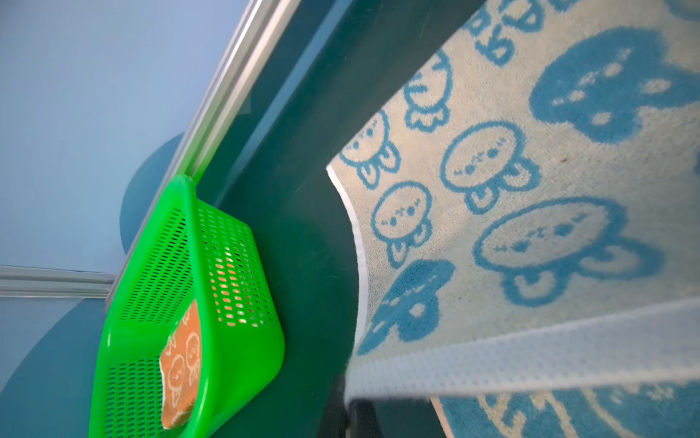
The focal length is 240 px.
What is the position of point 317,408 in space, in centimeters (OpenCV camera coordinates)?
(-2.6, 15.0, 21.7)

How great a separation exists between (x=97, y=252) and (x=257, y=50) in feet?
1.447

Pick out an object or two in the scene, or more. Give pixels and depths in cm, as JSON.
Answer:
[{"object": "orange towel", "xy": [181, 364], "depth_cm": 36.0}]

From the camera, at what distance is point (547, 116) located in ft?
0.434

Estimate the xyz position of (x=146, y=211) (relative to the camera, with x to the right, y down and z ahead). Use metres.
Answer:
(-0.333, -0.025, 0.407)

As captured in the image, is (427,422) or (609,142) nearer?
(609,142)

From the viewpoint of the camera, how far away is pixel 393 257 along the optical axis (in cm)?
17.4

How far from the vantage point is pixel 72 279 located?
0.431 meters

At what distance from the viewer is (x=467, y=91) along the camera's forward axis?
16.5 centimetres

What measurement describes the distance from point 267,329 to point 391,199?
0.168 m

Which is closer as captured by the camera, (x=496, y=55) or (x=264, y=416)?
(x=496, y=55)

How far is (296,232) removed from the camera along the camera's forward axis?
276mm

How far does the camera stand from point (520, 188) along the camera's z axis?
128mm

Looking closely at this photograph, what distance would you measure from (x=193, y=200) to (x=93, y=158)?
200 millimetres

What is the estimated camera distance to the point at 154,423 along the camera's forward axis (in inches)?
14.60

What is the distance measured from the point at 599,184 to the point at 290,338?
0.257 m

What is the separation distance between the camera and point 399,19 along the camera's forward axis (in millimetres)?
227

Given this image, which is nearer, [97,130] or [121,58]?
[121,58]
